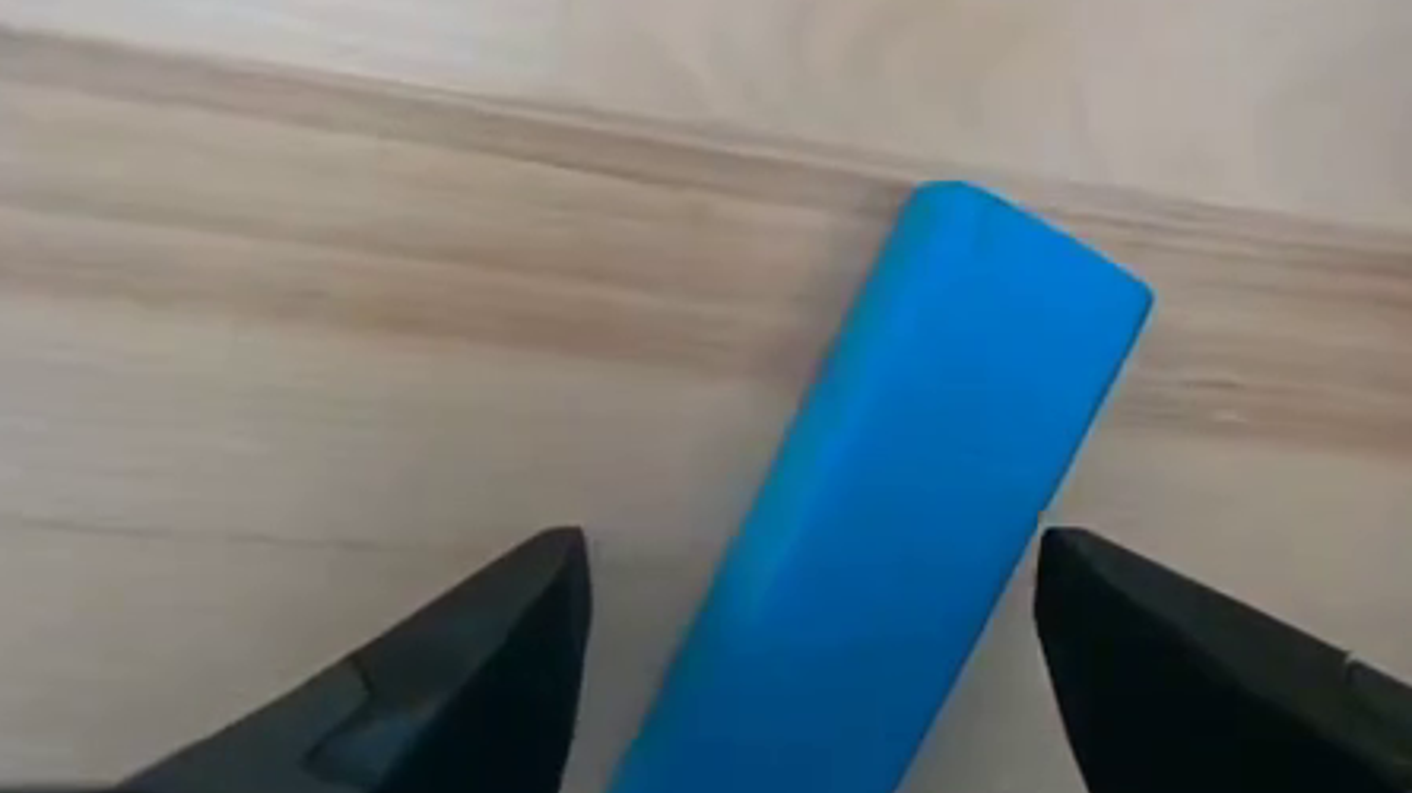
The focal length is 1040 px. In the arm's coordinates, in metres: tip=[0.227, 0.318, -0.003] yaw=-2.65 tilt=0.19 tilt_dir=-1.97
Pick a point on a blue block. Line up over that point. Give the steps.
Blue block: pixel (877, 572)
Going straight down, the gripper lands at: (839, 577)
Offset right in the image ≈ 0.002 m
Offset up in the image ≈ 0.004 m
Image right, in the arm's axes = (cos(yaw), sin(yaw)) = (cos(-2.65), sin(-2.65)) = (-0.882, -0.472)
Image up, in the arm's axes = (-sin(yaw), cos(yaw)) = (0.472, -0.882)
Move = offset right × image right + offset up × image up = 0.002 × (-0.882, -0.472) + 0.004 × (0.472, -0.882) = (0.000, -0.004) m
Goal = tip + move = (0.227, 0.318) + (0.000, -0.004) = (0.227, 0.314) m
Distance to move = √(0.000² + (-0.004)²) = 0.004 m
Lined up already (within 0.02 m)? 0.004 < 0.02, so yes
